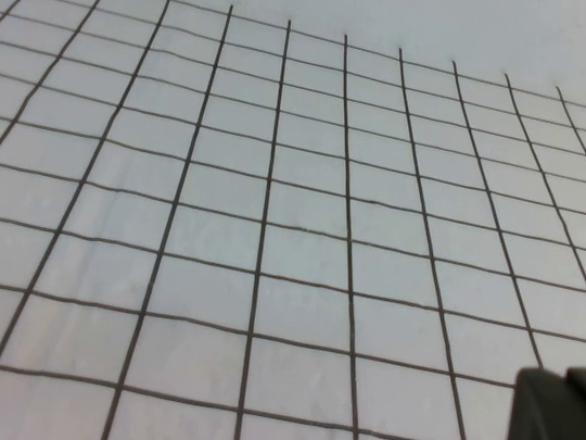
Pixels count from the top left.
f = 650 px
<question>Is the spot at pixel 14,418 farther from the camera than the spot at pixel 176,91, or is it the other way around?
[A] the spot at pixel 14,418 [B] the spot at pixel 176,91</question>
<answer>B</answer>
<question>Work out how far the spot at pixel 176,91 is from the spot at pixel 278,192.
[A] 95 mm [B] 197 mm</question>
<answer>A</answer>
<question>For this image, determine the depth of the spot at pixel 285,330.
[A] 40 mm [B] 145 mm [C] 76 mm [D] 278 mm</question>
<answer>D</answer>
